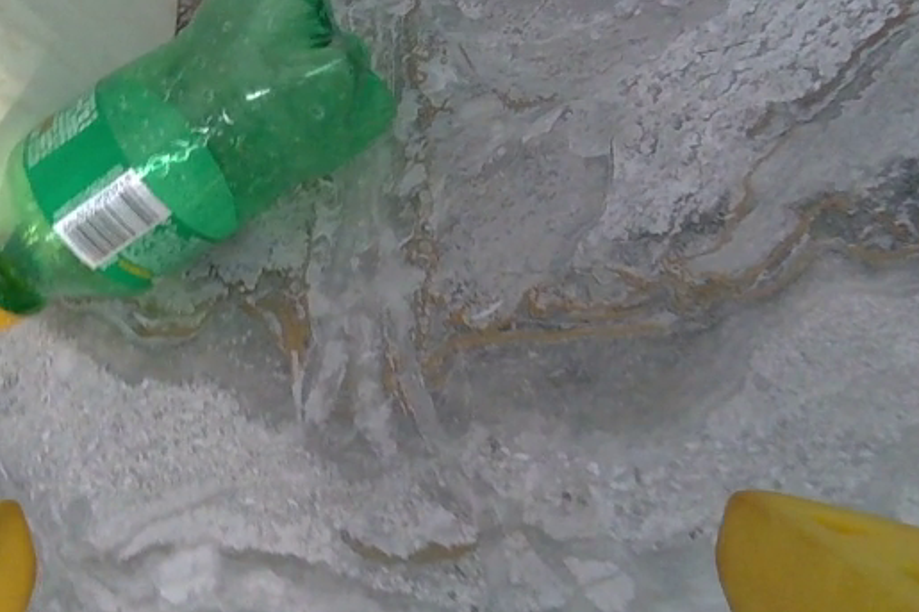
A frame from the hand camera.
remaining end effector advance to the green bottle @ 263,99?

11.6 centimetres

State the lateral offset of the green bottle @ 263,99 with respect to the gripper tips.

left: 2.9 centimetres

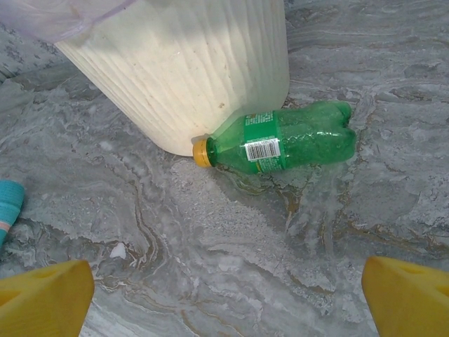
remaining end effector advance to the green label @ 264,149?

16.9 centimetres

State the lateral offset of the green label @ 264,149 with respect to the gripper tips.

right: 3.6 centimetres

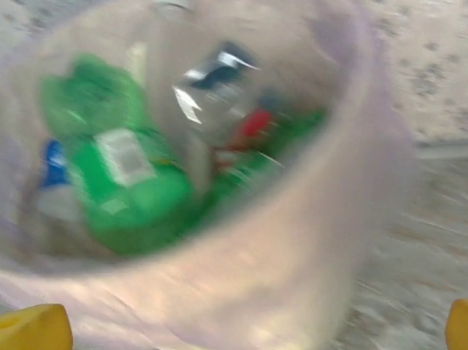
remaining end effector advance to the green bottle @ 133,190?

10.3 centimetres

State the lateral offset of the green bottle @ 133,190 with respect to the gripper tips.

left: 6.2 centimetres

